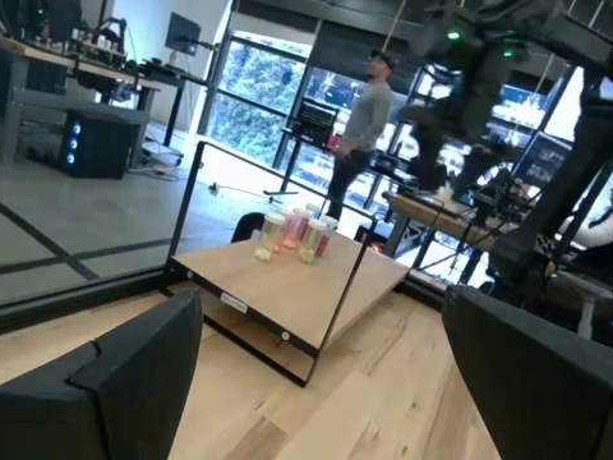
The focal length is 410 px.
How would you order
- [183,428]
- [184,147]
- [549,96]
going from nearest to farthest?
[183,428] → [549,96] → [184,147]

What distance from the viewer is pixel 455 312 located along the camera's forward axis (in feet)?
0.328

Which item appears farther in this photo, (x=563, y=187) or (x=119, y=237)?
(x=119, y=237)

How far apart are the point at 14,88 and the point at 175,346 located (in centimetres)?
309.1

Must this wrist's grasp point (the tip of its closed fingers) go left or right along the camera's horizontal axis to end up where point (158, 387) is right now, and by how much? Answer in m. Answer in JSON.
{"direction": "left", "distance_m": 0.033}

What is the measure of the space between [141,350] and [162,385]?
0.013 m

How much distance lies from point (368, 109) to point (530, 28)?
2352 millimetres

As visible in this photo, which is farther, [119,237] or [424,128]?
[119,237]

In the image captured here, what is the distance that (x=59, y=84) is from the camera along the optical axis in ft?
9.443

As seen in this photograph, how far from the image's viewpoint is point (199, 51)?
156.71 inches

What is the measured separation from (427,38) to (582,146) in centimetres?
32.0

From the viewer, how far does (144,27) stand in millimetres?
3752

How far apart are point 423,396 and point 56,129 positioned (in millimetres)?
3520

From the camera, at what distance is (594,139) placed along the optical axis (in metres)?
0.646

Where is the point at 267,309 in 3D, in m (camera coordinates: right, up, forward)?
(-0.042, -0.085, 0.437)

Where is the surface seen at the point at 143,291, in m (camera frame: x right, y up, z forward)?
(-0.186, -0.070, 0.459)

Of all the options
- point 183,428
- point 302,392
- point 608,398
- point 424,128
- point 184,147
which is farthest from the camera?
point 184,147

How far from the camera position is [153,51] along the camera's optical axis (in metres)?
3.859

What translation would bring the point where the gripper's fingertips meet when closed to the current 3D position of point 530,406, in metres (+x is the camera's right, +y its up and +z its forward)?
(0.035, -0.011, -0.035)

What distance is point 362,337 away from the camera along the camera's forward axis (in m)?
0.555

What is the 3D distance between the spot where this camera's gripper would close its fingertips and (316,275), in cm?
46.0

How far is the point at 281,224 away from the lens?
1.954 ft

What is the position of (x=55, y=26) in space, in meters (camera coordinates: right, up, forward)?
(-1.619, 1.313, 2.565)

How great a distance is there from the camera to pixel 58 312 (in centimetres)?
37.0

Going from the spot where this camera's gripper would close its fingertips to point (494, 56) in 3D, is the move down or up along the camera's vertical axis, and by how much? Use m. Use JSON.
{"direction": "up", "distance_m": 0.240}

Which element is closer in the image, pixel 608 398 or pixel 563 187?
pixel 608 398

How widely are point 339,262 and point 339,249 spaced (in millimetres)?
64
